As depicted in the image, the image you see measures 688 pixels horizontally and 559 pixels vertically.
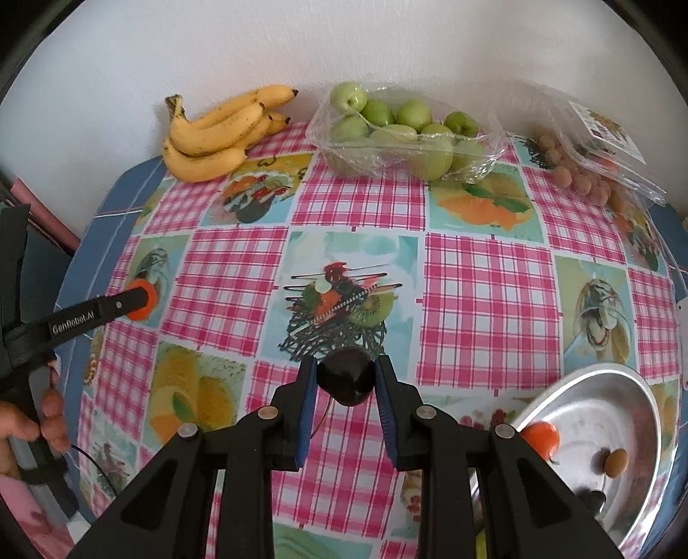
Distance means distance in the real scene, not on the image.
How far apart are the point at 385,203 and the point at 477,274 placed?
0.348 ft

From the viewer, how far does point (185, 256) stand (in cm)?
25.8

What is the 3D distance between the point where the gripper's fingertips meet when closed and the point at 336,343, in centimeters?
6.6

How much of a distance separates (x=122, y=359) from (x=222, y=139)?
0.967 ft

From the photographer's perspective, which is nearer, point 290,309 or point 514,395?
point 514,395

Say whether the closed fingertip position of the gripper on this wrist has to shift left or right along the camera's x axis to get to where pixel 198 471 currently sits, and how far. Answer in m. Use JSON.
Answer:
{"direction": "left", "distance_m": 0.042}

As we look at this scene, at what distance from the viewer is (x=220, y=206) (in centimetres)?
27.7

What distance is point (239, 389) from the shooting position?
0.193 meters

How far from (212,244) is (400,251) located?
0.194 m

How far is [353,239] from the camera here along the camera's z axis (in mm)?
225

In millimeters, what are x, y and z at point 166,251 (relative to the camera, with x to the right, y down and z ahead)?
(-217, -54, 269)

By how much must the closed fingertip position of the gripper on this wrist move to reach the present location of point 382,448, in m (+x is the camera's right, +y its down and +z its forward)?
(0.026, 0.069, 0.030)

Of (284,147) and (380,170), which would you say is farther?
(284,147)

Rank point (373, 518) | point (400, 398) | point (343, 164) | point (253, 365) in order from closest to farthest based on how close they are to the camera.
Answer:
point (400, 398) < point (373, 518) < point (253, 365) < point (343, 164)

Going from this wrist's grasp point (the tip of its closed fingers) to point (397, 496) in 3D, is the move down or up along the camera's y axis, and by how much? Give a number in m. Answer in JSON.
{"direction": "down", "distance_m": 0.104}

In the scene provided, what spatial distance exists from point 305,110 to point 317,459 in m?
0.411

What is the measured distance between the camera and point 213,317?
0.222 metres

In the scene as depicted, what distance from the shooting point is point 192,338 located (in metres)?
0.218

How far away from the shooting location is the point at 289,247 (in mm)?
234

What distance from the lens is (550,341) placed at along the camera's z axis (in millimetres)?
162

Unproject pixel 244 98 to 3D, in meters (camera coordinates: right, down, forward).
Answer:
(-0.134, -0.268, 0.266)

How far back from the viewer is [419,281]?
7.92 inches

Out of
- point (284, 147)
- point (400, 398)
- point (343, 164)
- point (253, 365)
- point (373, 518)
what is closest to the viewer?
point (400, 398)

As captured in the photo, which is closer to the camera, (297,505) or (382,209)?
(297,505)

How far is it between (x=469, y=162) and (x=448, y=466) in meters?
0.224

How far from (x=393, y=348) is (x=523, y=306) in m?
0.113

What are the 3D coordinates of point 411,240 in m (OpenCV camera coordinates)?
(0.058, -0.047, 0.215)
